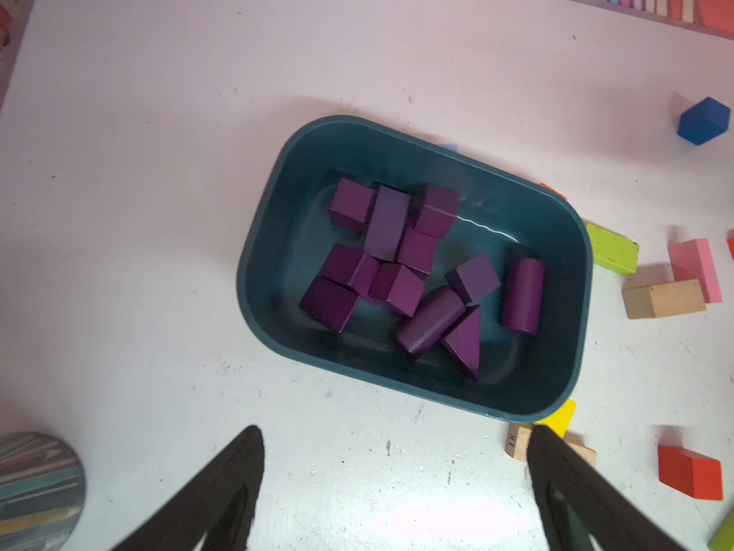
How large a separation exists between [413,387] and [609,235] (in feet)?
0.81

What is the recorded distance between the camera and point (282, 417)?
25.0cm

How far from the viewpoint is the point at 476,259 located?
249mm

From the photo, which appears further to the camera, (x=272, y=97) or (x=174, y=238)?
(x=272, y=97)

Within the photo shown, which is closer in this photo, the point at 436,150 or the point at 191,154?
the point at 436,150

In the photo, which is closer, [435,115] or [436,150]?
[436,150]

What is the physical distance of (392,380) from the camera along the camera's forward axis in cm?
19.5

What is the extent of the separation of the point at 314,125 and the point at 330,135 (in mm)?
16

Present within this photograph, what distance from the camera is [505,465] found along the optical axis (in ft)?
0.84

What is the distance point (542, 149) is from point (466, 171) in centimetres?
14.4

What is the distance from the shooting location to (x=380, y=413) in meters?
0.26

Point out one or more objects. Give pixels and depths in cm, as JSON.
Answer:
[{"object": "teal storage bin", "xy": [549, 238], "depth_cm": 25.2}]

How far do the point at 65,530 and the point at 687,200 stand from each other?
0.61m

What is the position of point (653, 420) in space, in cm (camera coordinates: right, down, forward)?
(27.3, 12.9, 27.0)

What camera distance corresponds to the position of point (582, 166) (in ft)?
1.02

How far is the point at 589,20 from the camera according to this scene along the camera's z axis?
1.130ft

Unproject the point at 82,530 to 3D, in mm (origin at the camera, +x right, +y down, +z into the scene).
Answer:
(-191, 161, 232)

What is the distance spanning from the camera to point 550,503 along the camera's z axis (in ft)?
0.26
